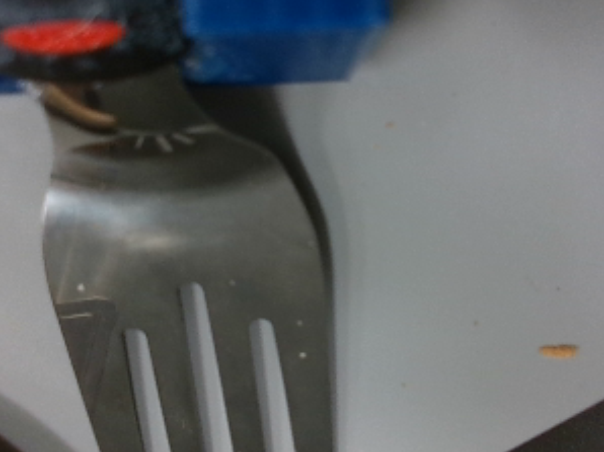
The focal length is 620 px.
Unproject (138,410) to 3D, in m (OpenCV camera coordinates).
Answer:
(-0.029, 0.033, 0.112)

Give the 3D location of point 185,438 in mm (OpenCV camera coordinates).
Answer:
(-21, 39, 115)

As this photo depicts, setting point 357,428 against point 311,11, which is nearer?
point 311,11

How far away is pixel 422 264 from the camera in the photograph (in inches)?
3.98

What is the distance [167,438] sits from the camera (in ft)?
0.375

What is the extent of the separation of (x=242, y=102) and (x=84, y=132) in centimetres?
2.3

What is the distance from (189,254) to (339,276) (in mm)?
25

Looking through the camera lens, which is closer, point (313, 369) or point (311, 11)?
point (311, 11)

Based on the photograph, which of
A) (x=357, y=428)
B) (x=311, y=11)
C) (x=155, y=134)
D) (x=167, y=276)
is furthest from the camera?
(x=357, y=428)

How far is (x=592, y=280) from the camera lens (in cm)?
10.2

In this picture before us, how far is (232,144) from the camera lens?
0.273 ft

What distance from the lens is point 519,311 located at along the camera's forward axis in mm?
105

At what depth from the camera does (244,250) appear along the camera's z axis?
0.094 m

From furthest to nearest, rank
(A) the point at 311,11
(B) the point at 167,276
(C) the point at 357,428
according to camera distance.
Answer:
(C) the point at 357,428 > (B) the point at 167,276 > (A) the point at 311,11

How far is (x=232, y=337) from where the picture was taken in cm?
10.3

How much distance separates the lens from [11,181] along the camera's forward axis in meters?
0.093

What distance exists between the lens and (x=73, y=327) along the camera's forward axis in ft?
0.328

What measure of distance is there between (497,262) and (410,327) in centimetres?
1.8

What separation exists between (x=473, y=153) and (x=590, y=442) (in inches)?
2.58

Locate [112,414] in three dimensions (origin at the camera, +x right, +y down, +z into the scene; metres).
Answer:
(-0.034, 0.033, 0.111)

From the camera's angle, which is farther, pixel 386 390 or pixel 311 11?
pixel 386 390

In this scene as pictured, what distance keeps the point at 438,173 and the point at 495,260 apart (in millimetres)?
19

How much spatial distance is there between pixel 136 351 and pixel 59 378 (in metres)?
0.015
